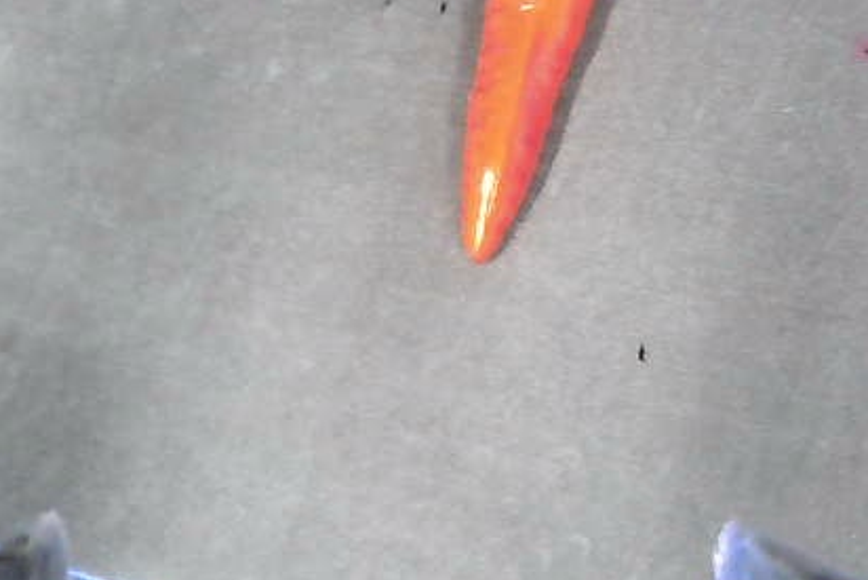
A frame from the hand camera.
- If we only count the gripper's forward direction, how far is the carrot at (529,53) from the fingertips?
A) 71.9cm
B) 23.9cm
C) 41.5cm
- B)
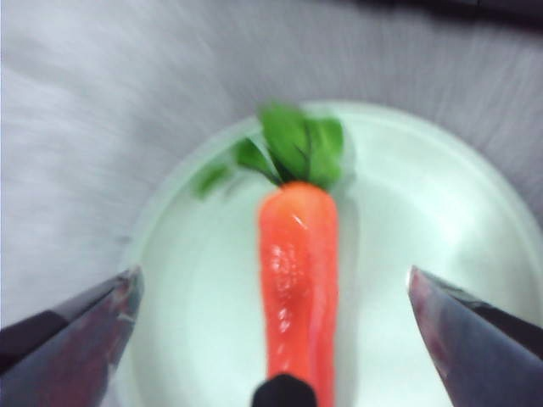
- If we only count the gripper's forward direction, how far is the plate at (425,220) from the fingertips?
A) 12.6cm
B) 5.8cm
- B)
